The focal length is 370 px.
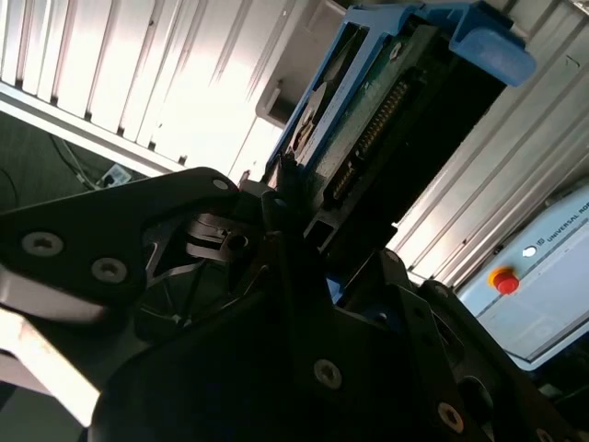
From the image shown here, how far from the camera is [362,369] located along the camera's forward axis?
0.074 meters

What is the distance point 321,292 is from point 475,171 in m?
0.450

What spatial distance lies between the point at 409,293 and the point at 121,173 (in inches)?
56.70

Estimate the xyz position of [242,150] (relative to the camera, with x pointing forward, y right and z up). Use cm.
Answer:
(45.6, -6.3, 8.6)

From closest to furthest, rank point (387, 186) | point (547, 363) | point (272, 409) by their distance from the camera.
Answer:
1. point (272, 409)
2. point (387, 186)
3. point (547, 363)

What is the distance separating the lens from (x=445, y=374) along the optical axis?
7.8 cm

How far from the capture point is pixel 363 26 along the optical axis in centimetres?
16.1

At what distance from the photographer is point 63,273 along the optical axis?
0.064 meters

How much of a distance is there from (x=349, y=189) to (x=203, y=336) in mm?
67

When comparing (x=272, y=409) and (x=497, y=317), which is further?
(x=497, y=317)

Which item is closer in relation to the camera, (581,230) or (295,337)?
(295,337)

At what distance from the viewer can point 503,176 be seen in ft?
1.537

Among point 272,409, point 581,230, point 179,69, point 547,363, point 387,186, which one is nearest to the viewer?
point 272,409

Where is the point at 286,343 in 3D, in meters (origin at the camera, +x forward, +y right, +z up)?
(0.070, -0.001, -0.024)

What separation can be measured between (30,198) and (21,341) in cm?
169.4

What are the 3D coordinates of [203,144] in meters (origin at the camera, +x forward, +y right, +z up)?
(0.453, -0.110, 0.093)

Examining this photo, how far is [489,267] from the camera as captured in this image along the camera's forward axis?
0.496 metres

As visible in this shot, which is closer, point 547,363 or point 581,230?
point 581,230

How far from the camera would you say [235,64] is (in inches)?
15.97

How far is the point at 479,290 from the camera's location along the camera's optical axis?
512mm

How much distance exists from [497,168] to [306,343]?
479mm

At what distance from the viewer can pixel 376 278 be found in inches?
4.55

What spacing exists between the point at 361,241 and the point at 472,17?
0.225 feet
